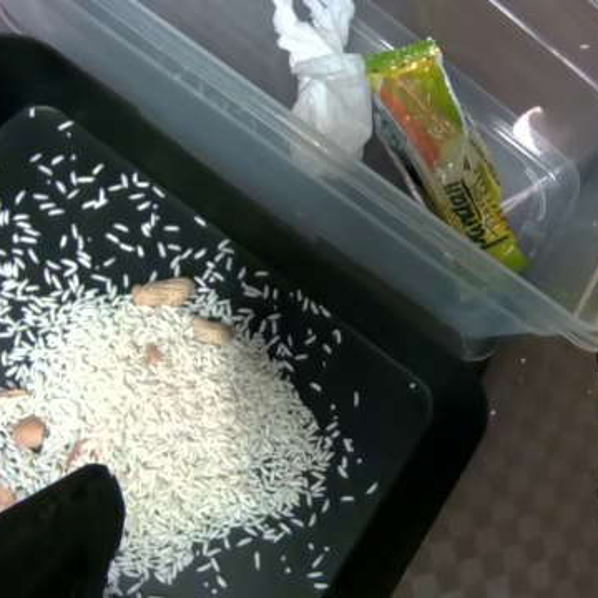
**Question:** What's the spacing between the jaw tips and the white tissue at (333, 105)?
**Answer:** About 0.200 metres

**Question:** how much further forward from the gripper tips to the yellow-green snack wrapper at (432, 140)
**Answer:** About 0.214 metres

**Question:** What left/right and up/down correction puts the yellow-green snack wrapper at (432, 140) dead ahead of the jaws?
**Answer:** Right: 0.039 metres, up: 0.024 metres

